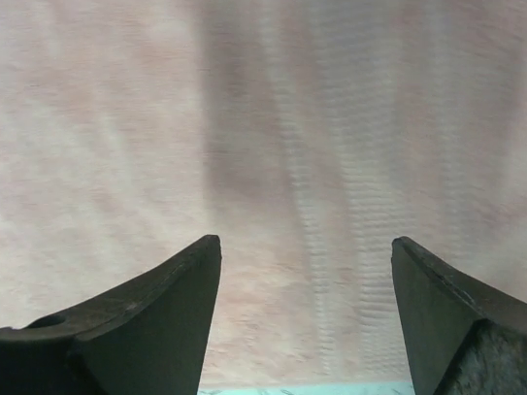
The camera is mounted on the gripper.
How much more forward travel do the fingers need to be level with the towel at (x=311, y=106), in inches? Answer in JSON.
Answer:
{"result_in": 2.2}
